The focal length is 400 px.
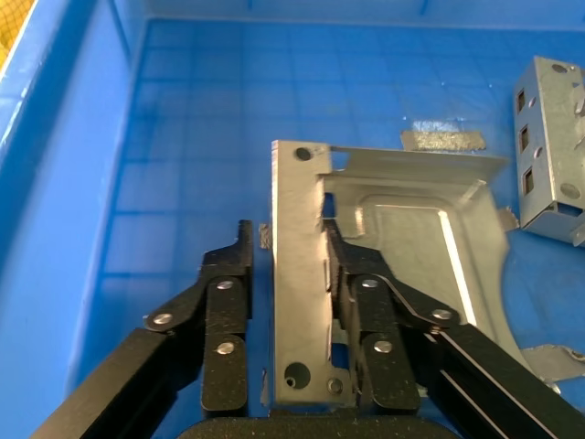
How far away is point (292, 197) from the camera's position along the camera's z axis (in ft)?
0.535

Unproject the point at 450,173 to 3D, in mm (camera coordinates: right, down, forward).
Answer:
(74, -22, 194)

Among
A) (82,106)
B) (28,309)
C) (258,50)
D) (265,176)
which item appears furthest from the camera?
(258,50)

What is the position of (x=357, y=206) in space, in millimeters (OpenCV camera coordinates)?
(31, -6, 193)

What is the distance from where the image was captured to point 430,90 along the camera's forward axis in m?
0.263

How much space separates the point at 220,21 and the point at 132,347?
0.824ft

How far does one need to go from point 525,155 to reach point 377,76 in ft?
0.331

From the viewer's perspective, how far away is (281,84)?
0.251 m

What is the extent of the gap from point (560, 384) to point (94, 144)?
0.731 ft

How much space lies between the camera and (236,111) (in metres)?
0.234

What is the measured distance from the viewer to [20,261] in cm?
11.6

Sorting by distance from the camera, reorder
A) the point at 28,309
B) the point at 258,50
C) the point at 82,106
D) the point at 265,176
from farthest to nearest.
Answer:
the point at 258,50, the point at 265,176, the point at 82,106, the point at 28,309

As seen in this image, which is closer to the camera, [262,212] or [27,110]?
[27,110]

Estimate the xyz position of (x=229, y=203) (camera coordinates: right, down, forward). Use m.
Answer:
(-0.032, -0.008, 0.198)

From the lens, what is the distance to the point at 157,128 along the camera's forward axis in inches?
8.62

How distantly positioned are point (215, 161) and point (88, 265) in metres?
0.083

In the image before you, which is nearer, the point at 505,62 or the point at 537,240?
the point at 537,240

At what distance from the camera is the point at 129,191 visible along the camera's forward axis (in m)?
0.194

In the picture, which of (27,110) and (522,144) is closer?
(27,110)

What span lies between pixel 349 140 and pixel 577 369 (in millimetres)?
149

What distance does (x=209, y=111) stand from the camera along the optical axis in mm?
231

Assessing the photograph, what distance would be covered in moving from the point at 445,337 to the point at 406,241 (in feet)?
0.293

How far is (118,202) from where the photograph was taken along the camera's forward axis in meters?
0.189
